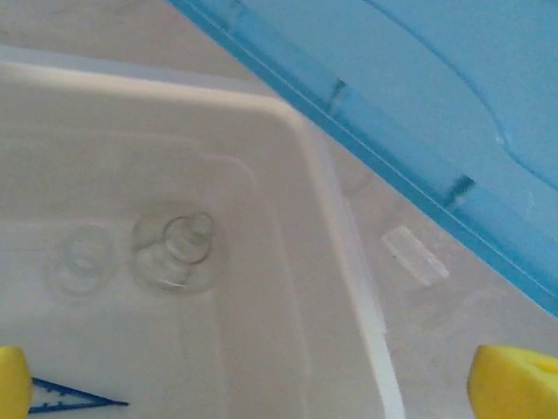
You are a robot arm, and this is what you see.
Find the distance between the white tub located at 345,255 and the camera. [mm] Estimated at 275mm.
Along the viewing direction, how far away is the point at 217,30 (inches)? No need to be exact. Looks like 9in.
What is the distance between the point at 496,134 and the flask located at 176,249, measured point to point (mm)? Roughly 239mm.
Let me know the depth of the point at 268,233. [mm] Roughly 331mm.
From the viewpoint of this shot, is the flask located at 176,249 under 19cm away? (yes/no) No.
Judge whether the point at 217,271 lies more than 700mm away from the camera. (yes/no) No.
